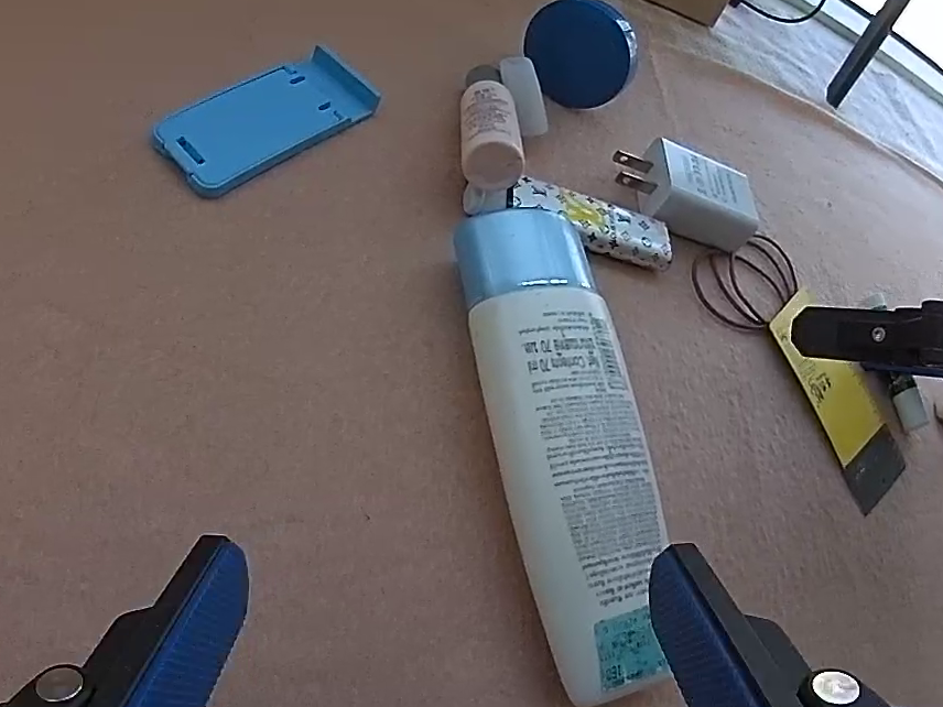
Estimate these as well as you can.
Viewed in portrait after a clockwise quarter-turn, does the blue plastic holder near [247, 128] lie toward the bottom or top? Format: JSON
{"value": "top"}
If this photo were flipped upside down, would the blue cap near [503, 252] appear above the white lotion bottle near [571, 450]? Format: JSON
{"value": "no"}
